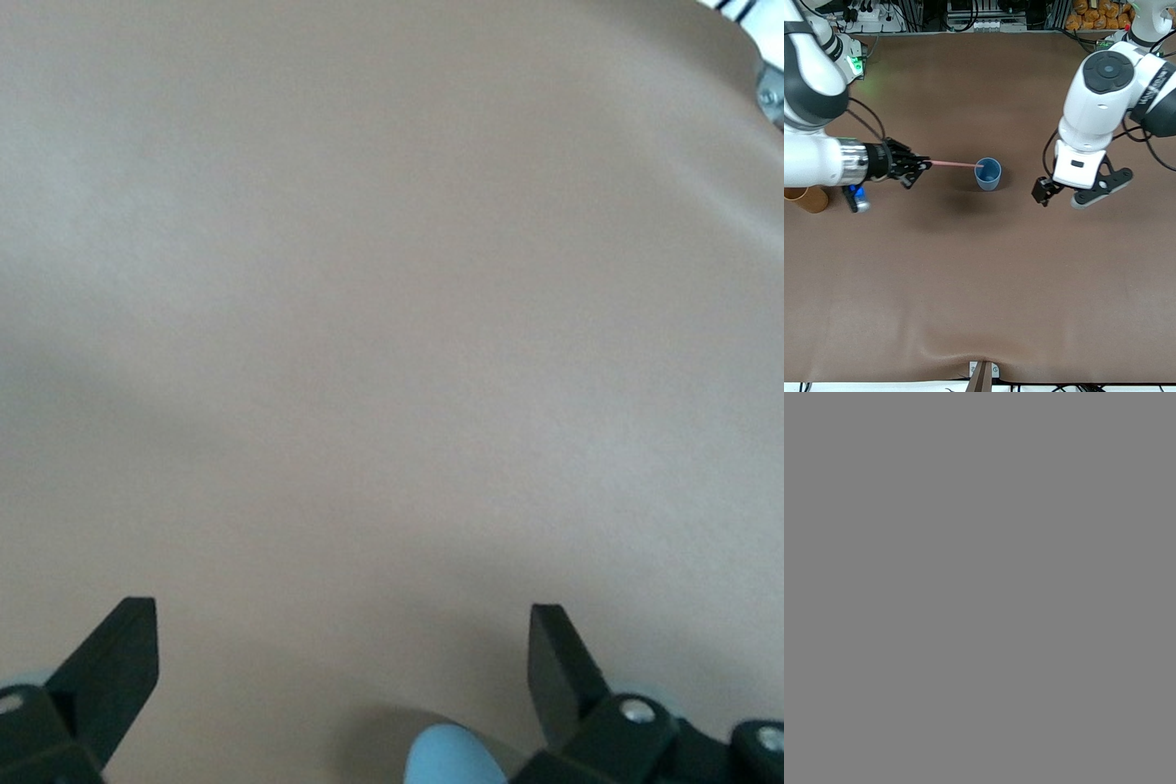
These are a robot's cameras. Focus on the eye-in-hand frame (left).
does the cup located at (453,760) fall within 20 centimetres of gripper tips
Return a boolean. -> false
